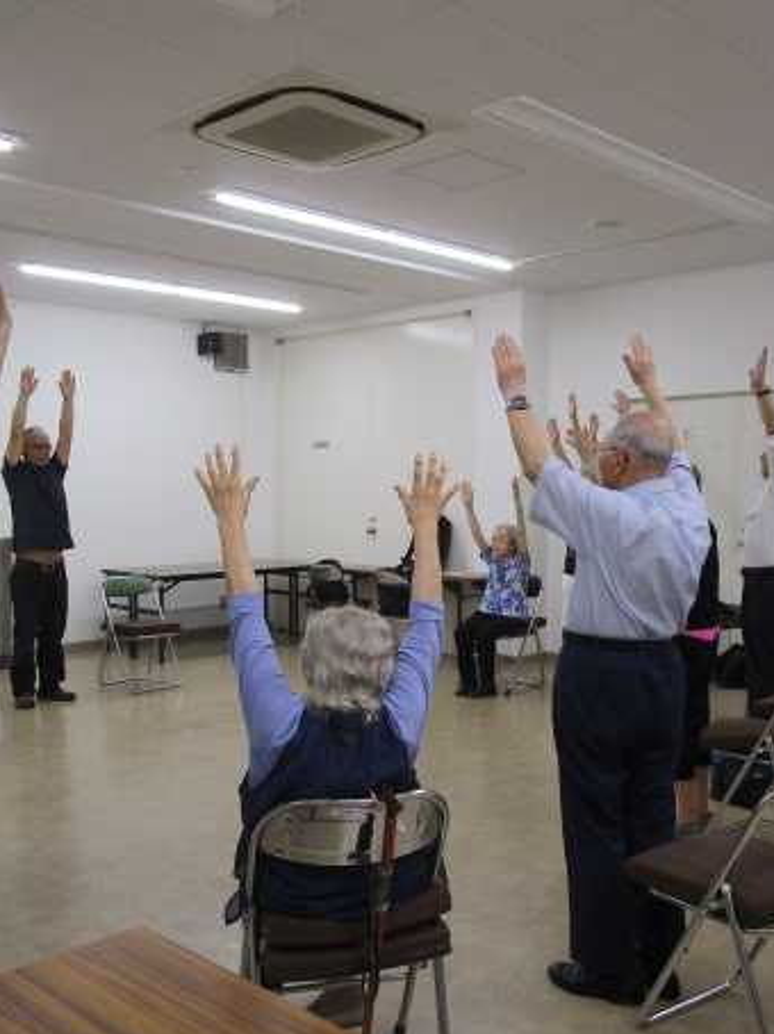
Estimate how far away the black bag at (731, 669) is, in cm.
712.9
